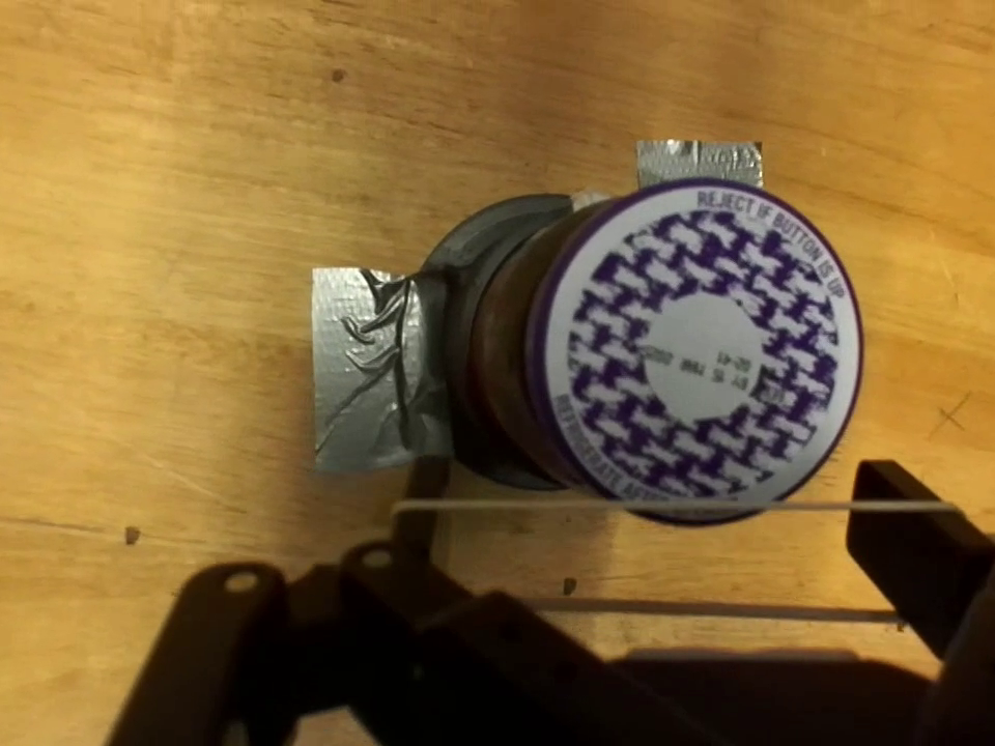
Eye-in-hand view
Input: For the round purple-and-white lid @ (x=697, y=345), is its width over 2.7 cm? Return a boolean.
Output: True
